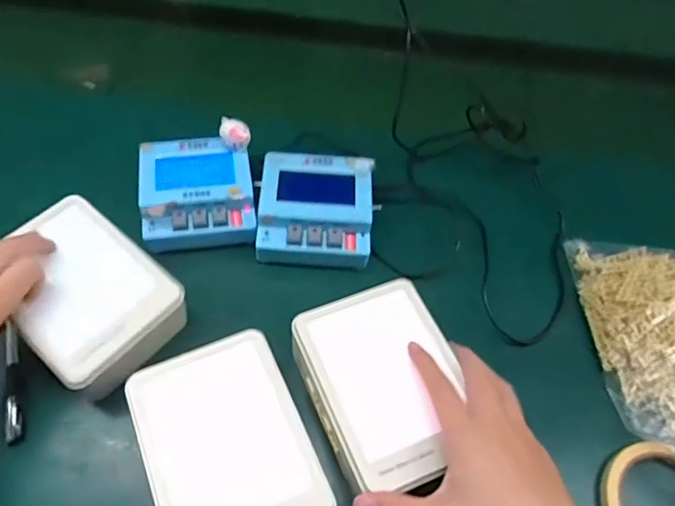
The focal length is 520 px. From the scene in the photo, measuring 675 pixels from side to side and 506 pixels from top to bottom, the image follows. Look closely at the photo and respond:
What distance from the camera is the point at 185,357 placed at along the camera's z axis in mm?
366

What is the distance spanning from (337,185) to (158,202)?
16.1 cm

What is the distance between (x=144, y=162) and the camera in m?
0.470

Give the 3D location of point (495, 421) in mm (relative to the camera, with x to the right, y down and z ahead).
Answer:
(100, 107, 340)

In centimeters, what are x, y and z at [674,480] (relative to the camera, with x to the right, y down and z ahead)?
(25.0, 17.0, 40.8)

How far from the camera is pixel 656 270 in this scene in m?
0.467

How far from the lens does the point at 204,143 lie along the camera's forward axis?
0.485m

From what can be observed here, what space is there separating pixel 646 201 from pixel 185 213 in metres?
0.794

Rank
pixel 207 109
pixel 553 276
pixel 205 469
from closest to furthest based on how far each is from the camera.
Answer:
pixel 205 469, pixel 553 276, pixel 207 109

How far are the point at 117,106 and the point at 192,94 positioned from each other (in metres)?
0.103

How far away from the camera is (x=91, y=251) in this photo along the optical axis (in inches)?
15.96

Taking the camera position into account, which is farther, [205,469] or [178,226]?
[178,226]

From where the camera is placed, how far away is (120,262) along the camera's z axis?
407mm

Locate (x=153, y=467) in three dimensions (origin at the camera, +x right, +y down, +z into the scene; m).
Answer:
(-0.119, 0.139, 0.327)

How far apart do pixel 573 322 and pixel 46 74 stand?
0.676 meters

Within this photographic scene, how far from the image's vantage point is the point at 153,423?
341mm

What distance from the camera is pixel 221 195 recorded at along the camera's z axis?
45.3 cm

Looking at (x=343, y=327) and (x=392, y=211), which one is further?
(x=392, y=211)

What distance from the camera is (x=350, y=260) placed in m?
0.462

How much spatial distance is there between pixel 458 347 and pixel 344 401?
0.098m

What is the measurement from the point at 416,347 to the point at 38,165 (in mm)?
543

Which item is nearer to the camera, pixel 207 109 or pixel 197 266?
pixel 197 266

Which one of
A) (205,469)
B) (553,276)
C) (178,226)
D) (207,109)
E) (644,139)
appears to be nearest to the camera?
(205,469)
